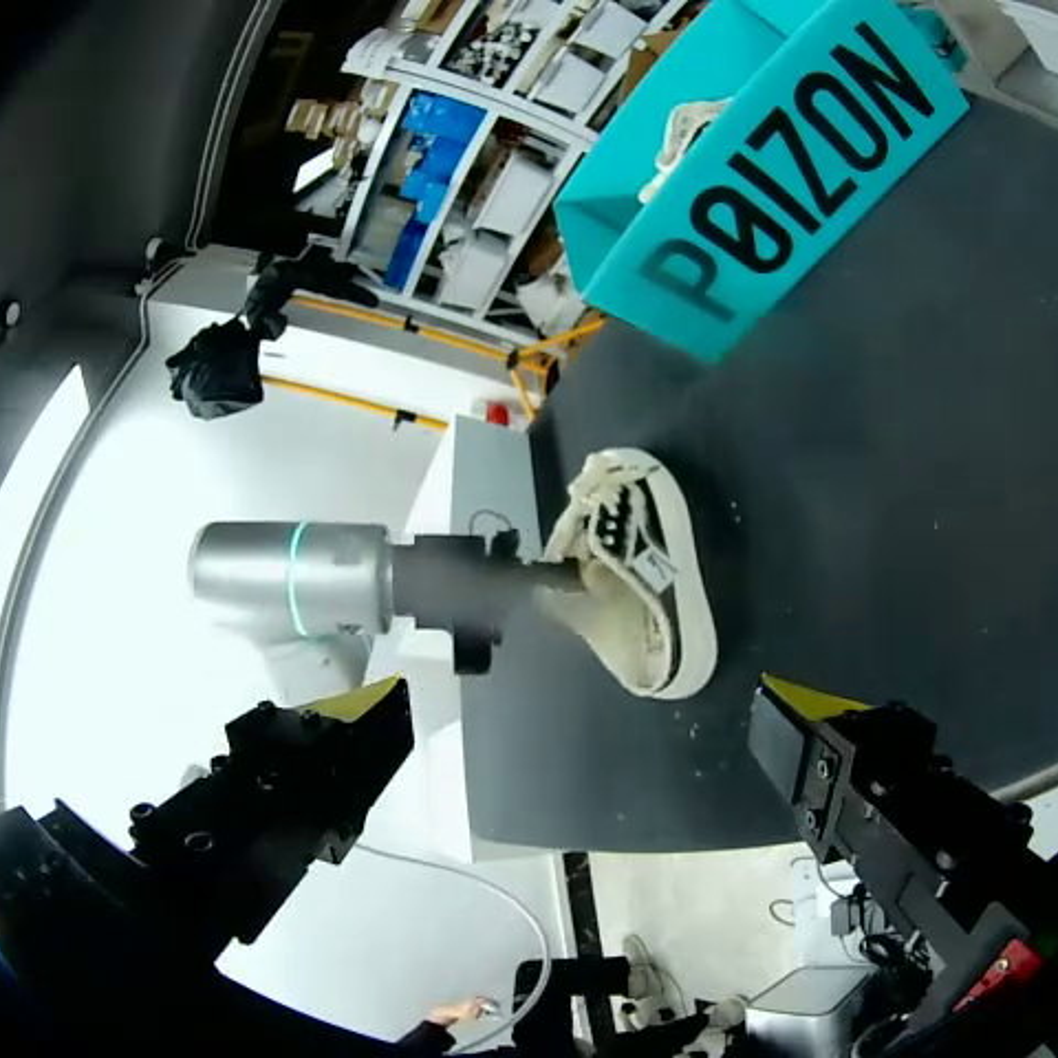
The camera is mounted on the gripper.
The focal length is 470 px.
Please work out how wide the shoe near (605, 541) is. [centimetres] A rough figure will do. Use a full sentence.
The real-world width of the shoe near (605, 541) is close to 14 centimetres.
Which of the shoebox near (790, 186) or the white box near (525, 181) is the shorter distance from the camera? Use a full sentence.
Of the two, the shoebox near (790, 186) and the white box near (525, 181), the one nearest the camera is the shoebox.
